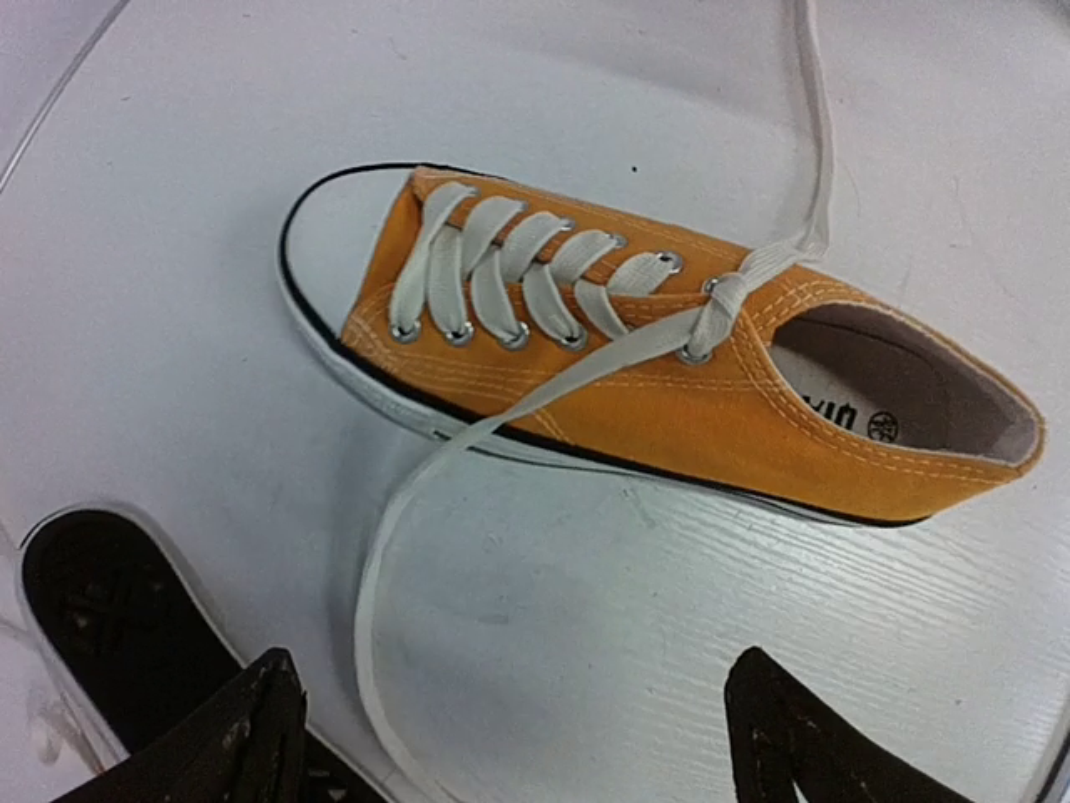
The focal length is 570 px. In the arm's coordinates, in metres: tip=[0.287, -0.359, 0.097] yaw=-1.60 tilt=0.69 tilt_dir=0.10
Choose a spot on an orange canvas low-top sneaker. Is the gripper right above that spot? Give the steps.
Orange canvas low-top sneaker: at (452, 291)
Spot straight below the gripper: (551, 607)
Gap right in the image ≈ -0.025 m
Gap up in the image ≈ 0.093 m
Image right, in the arm's axes = (cos(yaw), sin(yaw)) = (cos(-1.60), sin(-1.60)) = (-0.029, -1.000)
Image up, in the arm's axes = (-sin(yaw), cos(yaw)) = (1.000, -0.029)
Move = gap right × image right + gap up × image up = -0.025 × (-0.029, -1.000) + 0.093 × (1.000, -0.029) = (0.094, 0.022) m
Target = tip + move = (0.287, -0.359) + (0.094, 0.022) = (0.381, -0.337) m
Length of the move = √(0.094² + 0.022²) = 0.097 m
Lined up (within 0.02 m)? 0.097 ≥ 0.02, so no
